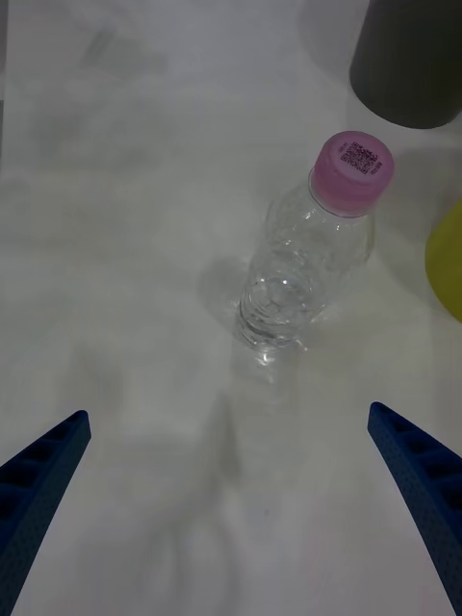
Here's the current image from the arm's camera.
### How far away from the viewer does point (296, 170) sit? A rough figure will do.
Point (296, 170) sits about 17 in away.

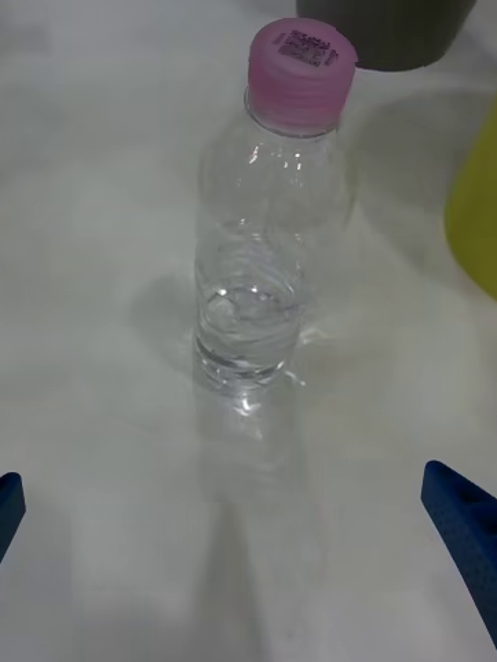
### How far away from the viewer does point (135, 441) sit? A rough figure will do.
Point (135, 441) sits about 12 in away.

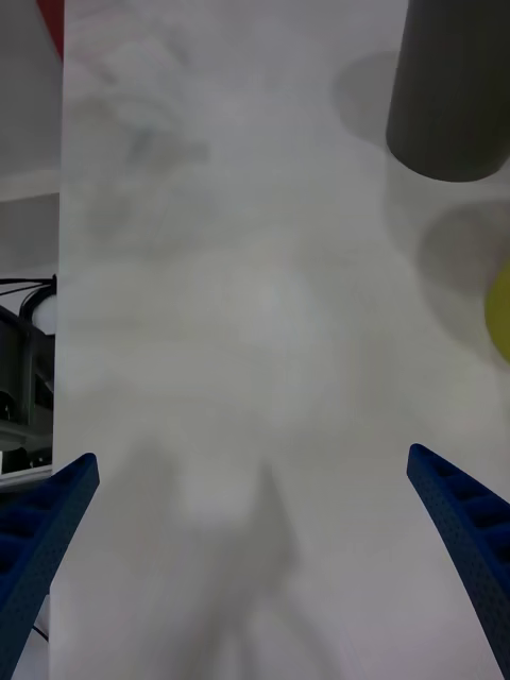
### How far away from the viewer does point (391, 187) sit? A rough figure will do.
Point (391, 187) sits about 20 in away.

